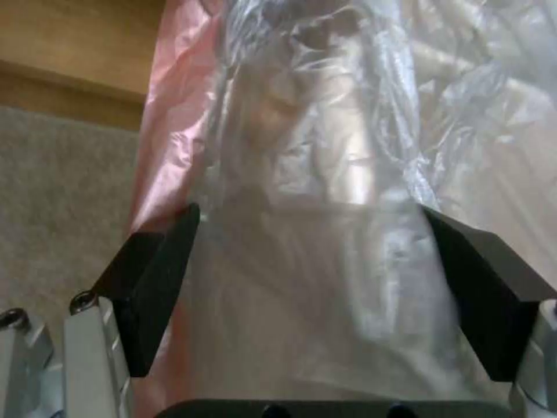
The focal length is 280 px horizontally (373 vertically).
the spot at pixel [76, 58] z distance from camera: 348 mm.
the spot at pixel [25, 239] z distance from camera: 318 mm.
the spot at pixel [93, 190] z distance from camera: 355 mm.
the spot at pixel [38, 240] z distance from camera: 322 mm.
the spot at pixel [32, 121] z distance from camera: 357 mm.
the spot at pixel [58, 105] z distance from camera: 359 mm.
